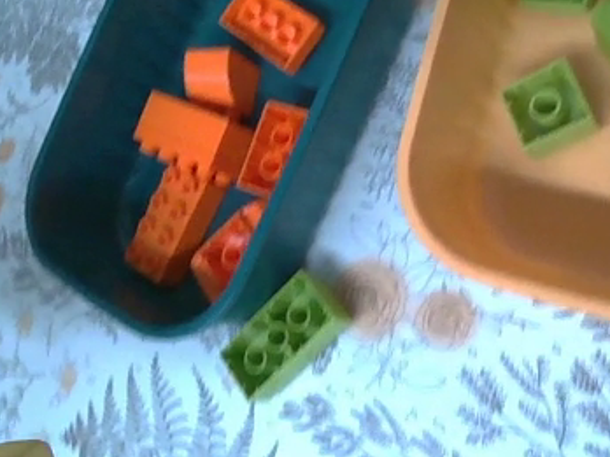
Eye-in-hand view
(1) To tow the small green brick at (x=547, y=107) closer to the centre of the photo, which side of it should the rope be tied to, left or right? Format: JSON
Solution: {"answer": "left"}
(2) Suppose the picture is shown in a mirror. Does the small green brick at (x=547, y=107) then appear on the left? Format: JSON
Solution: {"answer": "yes"}
